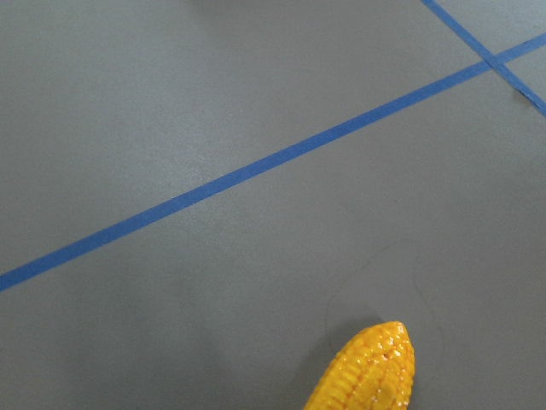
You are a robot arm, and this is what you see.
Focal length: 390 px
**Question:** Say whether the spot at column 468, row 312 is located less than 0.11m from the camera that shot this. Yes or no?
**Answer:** no

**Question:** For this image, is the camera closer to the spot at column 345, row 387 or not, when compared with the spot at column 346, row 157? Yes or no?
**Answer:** yes

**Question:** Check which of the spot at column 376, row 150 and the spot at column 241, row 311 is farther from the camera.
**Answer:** the spot at column 376, row 150

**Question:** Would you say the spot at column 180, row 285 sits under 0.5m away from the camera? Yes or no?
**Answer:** yes

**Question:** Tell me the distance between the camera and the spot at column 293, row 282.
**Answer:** 0.233m

